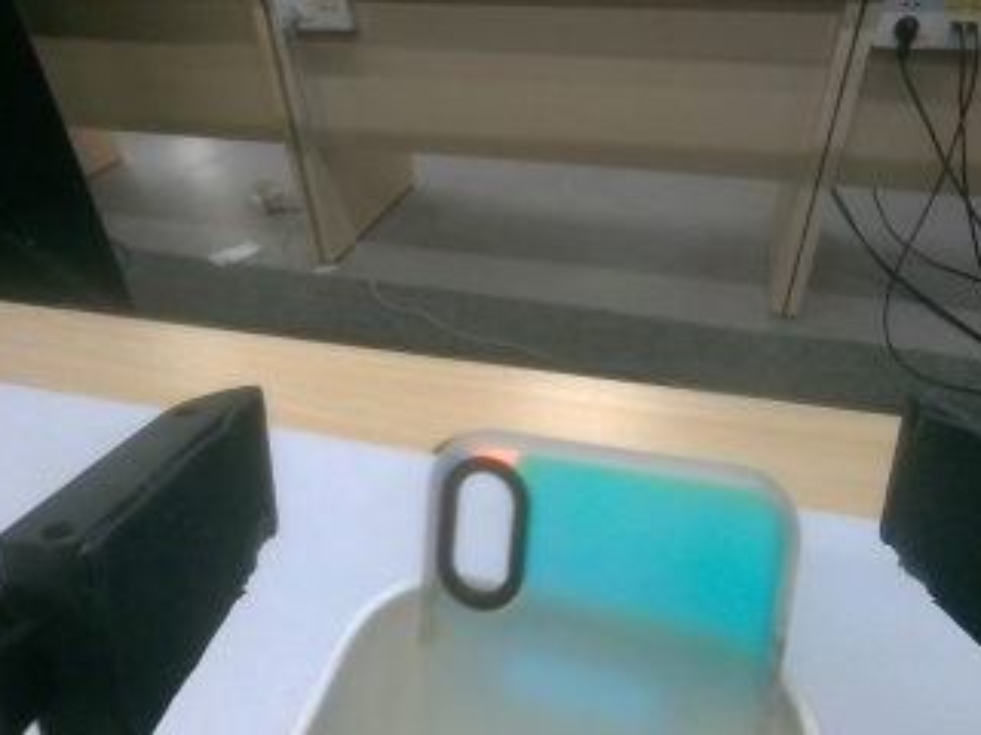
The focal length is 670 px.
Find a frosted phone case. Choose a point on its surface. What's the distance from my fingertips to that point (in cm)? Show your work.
Where the fingertips would meet: at (567, 407), depth: about 11.2 cm
Frosted phone case: at (617, 638), depth: about 13.8 cm
Forward = object depth - fingertip depth = 13.8 - 11.2 = 2.6 cm
Right of the fingertips: about 1.2 cm
Down from the fingertips: about 5.0 cm
Total distance = sqrt(forward^2 + right^2 + down^2) = sqrt(2.6^2 + 1.2^2 + 5.0^2) = 5.8 cm
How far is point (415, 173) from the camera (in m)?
2.282
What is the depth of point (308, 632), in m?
0.252
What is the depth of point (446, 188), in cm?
222.9
